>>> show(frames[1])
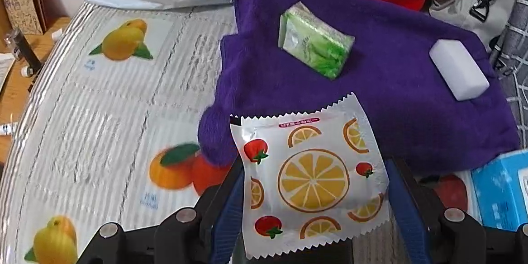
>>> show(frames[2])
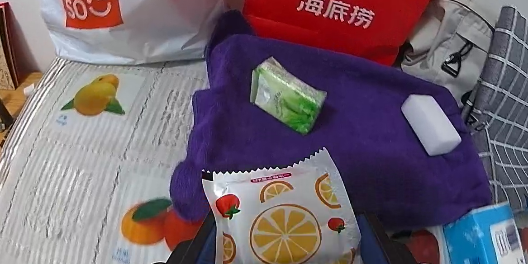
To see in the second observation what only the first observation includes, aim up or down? down
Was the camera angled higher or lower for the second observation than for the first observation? higher
